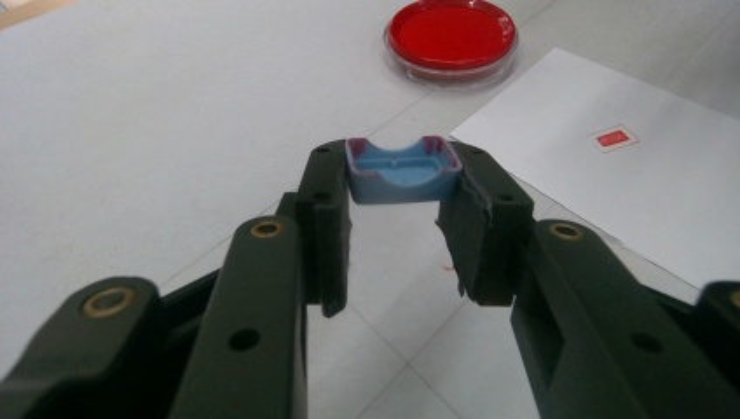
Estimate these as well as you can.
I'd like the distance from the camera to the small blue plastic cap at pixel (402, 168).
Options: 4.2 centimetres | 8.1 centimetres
8.1 centimetres

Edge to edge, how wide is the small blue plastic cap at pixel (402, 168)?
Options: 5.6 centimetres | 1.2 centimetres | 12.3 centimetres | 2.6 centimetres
1.2 centimetres

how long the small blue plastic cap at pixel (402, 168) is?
2.3 centimetres

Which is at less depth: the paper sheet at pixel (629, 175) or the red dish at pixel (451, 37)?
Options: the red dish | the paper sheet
the paper sheet

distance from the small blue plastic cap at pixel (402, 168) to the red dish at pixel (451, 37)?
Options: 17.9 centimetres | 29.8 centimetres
17.9 centimetres

